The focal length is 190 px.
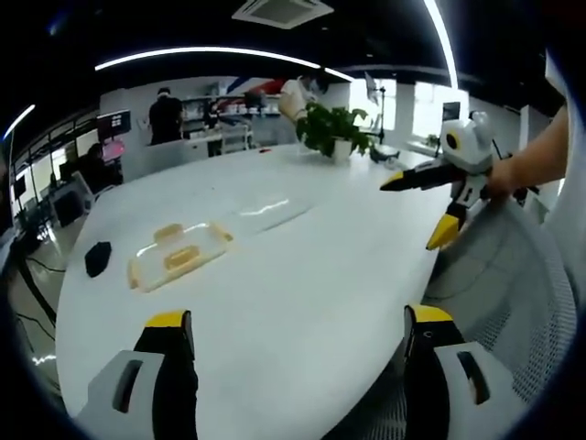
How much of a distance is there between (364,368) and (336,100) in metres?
6.600

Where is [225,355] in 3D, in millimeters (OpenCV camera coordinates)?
(-75, 139, 156)

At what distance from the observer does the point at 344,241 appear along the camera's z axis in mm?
339

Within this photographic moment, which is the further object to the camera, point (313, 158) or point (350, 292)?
point (313, 158)

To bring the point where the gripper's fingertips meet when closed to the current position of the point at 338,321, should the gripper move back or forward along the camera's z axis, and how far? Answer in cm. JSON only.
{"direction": "forward", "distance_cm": 7.5}

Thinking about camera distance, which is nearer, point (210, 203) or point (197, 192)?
point (210, 203)

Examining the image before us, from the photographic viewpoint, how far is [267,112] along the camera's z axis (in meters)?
4.158

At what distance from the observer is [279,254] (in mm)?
307

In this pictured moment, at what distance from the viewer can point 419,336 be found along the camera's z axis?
6.6 centimetres

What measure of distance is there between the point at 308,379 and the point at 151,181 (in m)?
0.953

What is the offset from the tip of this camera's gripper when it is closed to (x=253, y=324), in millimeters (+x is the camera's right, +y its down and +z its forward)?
(-48, 67, 70)

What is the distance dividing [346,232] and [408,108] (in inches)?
218.92

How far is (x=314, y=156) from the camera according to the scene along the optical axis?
1.001 m

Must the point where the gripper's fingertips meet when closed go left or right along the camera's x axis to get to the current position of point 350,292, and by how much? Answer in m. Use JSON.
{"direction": "right", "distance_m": 0.071}

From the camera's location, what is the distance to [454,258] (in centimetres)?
27.6

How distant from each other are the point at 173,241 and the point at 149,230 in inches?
4.25

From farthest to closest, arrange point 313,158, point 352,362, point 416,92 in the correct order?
point 416,92 → point 313,158 → point 352,362

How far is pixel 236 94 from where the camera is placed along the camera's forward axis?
3976 mm

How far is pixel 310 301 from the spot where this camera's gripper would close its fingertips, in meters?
0.115

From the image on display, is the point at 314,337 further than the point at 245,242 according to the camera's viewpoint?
No

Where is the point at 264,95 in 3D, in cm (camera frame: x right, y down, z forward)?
(-76.6, -283.3, 371.5)

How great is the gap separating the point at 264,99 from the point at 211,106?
1.242 m

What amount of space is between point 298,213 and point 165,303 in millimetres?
319

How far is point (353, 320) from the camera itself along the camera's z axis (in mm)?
200

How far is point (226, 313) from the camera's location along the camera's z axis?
8.02 inches

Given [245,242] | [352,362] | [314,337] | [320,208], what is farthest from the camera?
[320,208]

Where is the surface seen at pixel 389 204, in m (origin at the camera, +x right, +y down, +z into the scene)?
(0.245, -0.043, 0.479)
